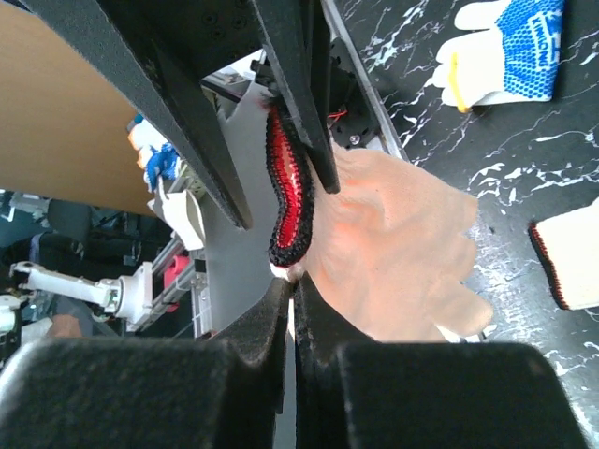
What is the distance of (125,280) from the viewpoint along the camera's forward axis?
3.254 ft

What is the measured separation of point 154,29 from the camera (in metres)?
0.138

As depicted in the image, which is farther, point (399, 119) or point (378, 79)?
point (378, 79)

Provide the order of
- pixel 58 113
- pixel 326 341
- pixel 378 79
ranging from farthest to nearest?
pixel 58 113
pixel 378 79
pixel 326 341

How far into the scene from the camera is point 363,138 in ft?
1.591

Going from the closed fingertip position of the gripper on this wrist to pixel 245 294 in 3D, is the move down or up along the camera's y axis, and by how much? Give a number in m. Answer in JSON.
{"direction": "down", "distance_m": 0.098}

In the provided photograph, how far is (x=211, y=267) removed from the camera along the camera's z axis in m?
0.784

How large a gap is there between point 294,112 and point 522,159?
0.963 ft

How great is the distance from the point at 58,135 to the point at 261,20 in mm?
1284

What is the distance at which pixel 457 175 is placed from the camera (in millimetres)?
380

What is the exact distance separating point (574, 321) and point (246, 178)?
57.3 centimetres

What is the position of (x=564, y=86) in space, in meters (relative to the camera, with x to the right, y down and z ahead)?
(0.229, -0.123, 0.314)

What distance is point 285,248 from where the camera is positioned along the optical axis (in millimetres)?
119

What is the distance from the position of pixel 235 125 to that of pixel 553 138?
0.624m

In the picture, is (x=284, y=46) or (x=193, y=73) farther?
(x=193, y=73)

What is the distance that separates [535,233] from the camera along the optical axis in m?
0.311

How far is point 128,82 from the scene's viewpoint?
113mm

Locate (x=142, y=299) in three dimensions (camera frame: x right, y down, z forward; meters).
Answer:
(-0.412, 0.187, 0.956)

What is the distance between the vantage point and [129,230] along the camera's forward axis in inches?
124.48

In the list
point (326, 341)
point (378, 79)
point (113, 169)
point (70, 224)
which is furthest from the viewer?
point (70, 224)

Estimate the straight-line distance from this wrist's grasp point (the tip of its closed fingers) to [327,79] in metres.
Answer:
0.084

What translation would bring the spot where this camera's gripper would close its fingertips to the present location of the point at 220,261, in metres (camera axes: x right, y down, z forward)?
(-0.162, 0.048, 0.607)

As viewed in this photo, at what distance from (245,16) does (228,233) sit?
61.8cm

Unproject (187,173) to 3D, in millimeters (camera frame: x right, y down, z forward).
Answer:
(-243, -119, 793)

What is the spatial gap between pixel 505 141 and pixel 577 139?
0.057 meters

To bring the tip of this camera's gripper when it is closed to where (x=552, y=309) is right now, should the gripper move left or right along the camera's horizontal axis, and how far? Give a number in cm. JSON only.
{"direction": "right", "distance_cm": 20.7}

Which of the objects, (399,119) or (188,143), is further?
(399,119)
